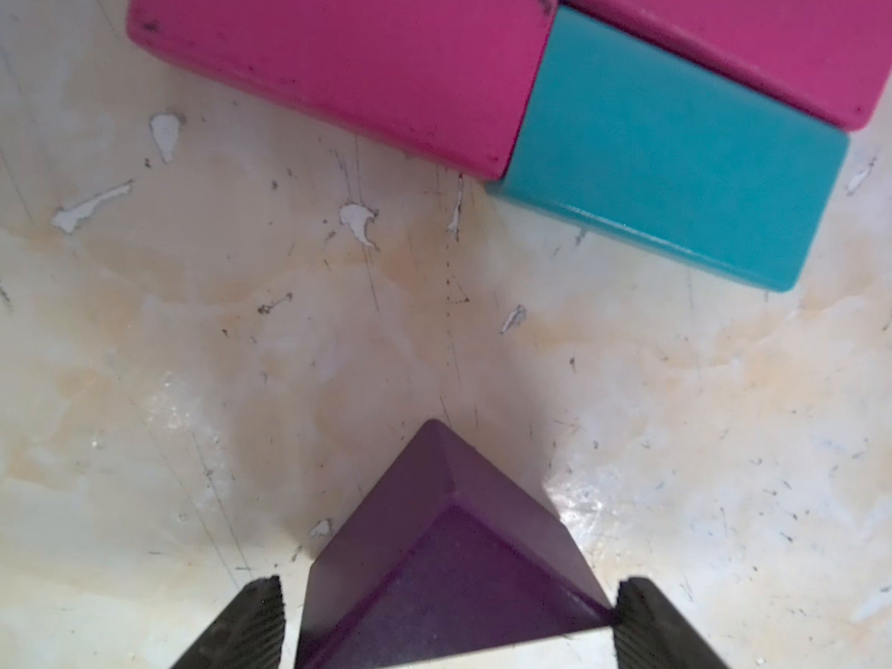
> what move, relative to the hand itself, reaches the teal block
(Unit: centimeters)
4.0 centimeters right, 6.9 centimeters up, 2.9 centimeters forward.
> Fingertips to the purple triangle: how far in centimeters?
1.6 centimeters.
